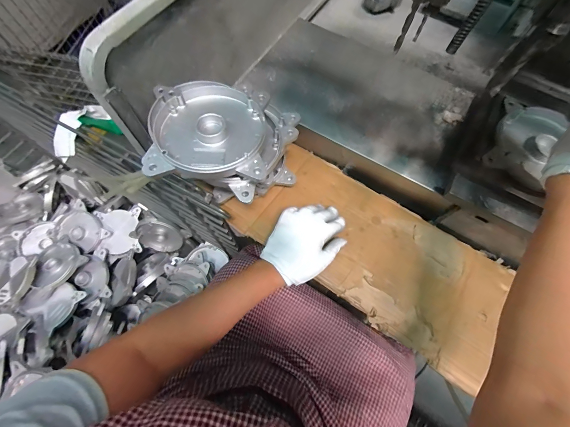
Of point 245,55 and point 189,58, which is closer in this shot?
point 189,58

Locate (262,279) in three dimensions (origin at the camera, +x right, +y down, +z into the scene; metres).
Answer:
(-0.034, 0.099, 0.402)

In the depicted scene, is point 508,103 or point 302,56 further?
point 302,56

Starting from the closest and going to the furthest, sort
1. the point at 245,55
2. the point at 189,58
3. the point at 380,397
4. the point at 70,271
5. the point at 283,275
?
the point at 283,275
the point at 189,58
the point at 380,397
the point at 245,55
the point at 70,271

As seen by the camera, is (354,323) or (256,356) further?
(354,323)

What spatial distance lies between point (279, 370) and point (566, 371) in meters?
0.384

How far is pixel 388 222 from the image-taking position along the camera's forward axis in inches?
18.74

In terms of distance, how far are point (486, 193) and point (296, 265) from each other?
11.84 inches

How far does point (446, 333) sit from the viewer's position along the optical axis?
0.407 meters

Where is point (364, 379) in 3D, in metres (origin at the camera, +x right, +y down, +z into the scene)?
(0.161, 0.333, 0.539)

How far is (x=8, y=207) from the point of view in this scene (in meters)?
0.923

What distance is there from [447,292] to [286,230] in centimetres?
27.9

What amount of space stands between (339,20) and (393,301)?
2.617 feet

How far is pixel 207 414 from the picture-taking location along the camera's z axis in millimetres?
254

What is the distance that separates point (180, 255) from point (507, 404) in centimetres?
85.8

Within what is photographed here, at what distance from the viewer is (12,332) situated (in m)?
0.658

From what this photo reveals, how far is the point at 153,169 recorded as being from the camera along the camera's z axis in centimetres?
32.2

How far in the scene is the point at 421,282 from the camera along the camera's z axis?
1.428 feet

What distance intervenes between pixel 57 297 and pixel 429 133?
1.002 m

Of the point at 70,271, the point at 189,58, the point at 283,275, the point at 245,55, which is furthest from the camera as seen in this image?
the point at 70,271

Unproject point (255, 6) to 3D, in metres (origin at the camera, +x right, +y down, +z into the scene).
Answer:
(-0.060, -0.420, 0.545)

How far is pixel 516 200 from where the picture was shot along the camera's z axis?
38.5cm

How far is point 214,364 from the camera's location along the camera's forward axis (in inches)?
18.30
